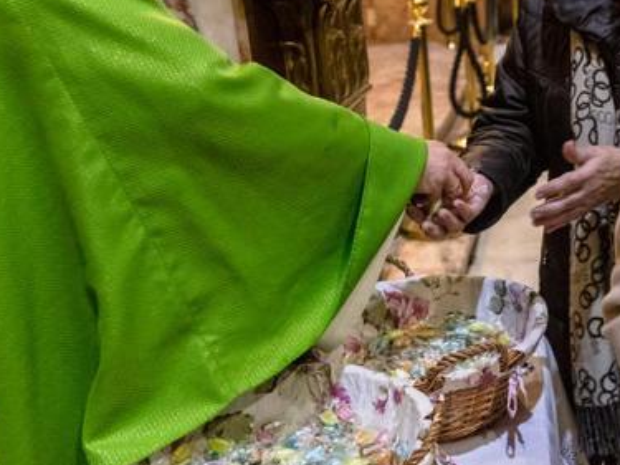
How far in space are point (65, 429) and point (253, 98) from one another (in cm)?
54

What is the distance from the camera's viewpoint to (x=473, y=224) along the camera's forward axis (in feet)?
6.16

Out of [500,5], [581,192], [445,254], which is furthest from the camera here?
[500,5]

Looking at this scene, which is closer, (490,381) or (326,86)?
(490,381)

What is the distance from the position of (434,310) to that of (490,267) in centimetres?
300

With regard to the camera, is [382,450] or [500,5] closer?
[382,450]

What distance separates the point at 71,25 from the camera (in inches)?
53.7

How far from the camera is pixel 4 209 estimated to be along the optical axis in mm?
1383

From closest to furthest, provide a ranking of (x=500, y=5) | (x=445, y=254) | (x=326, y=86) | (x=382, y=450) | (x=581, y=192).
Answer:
(x=382, y=450) < (x=581, y=192) < (x=326, y=86) < (x=445, y=254) < (x=500, y=5)

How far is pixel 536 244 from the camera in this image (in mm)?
5198

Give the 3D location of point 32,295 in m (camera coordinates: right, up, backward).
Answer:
(-0.38, -0.08, -1.40)

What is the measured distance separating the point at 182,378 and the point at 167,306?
0.34 ft

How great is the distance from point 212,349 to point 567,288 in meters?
0.83

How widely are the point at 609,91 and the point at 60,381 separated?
107cm

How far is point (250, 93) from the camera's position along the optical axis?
1.40 meters

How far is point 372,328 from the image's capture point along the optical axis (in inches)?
74.8

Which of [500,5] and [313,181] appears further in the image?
[500,5]

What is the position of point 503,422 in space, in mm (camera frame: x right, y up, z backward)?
(341, -336, -1666)

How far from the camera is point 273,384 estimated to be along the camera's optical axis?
4.83 ft

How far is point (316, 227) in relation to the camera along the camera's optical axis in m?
1.46

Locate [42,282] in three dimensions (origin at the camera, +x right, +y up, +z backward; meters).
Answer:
(-0.36, -0.07, -1.41)

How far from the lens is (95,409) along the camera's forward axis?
4.58 ft

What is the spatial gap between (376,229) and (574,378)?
2.15 ft
